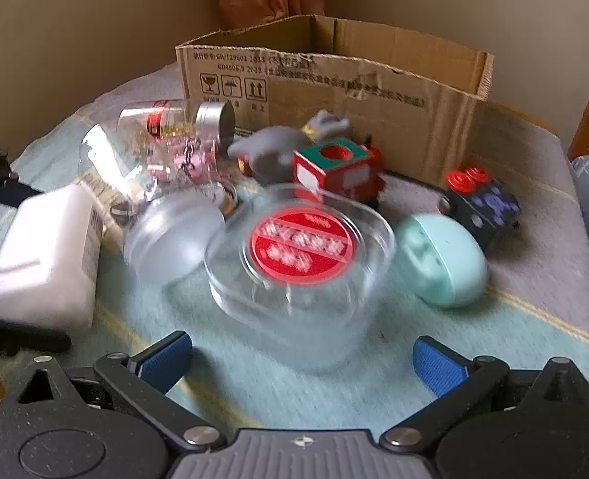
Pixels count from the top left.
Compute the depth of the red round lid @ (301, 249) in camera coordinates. 14.2 cm, roughly.
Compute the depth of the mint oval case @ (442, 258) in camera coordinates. 16.3 cm, roughly.
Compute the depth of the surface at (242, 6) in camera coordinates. 64.8 cm, roughly.
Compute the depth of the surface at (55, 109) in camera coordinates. 49.0 cm, roughly.
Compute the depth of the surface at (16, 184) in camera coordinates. 17.0 cm, roughly.
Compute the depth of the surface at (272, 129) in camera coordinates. 21.4 cm, roughly.
